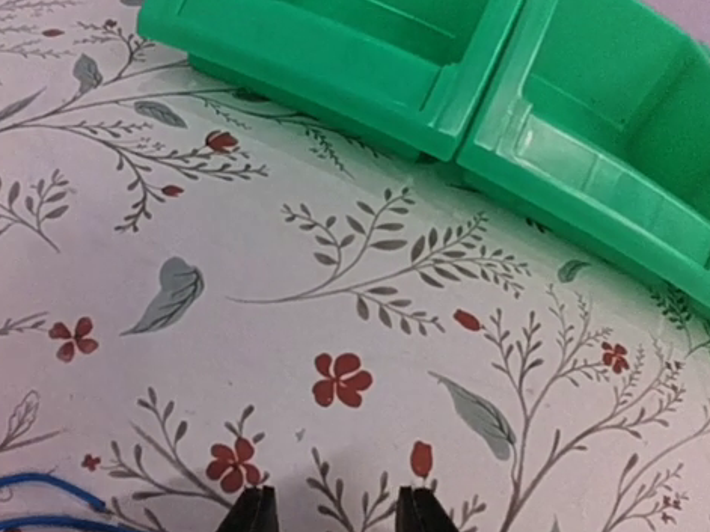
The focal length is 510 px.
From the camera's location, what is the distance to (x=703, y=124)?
8.20 inches

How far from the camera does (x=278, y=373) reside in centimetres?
12.6

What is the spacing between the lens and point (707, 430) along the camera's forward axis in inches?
6.33

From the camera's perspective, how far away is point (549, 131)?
0.155 m

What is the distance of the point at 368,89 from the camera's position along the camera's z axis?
157 mm

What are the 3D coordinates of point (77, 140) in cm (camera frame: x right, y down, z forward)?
(-9.2, -4.1, 15.0)

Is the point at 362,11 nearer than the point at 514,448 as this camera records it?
No

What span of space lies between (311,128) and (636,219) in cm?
12.4

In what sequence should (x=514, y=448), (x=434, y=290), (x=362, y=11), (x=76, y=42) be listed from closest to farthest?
(x=514, y=448)
(x=434, y=290)
(x=76, y=42)
(x=362, y=11)

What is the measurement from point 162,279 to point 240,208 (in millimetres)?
36

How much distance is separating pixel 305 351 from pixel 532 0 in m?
0.132

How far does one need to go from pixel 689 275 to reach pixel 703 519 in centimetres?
8.7

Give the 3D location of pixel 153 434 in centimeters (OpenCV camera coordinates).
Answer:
(-4.5, 3.8, 10.6)

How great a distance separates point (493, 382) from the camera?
0.476 feet

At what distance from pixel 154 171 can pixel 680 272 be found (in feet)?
0.607

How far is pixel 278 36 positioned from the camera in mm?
155

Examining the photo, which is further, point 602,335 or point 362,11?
point 362,11

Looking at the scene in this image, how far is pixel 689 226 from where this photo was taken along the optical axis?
0.159m

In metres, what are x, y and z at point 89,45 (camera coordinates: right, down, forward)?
(-0.112, -0.093, 0.184)

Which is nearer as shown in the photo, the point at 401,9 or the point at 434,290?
the point at 434,290

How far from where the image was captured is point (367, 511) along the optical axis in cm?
11.1

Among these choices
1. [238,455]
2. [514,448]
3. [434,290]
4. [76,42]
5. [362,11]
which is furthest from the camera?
[362,11]

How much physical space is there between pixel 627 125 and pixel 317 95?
0.226 meters
